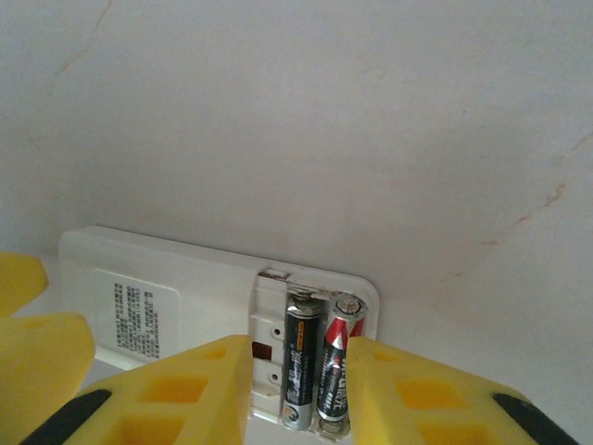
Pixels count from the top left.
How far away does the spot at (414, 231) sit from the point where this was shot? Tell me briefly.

Looks like 104 millimeters.

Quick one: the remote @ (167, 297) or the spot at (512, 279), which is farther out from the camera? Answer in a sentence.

The remote @ (167, 297) is further away.

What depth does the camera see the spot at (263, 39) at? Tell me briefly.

Looks like 114 millimeters.

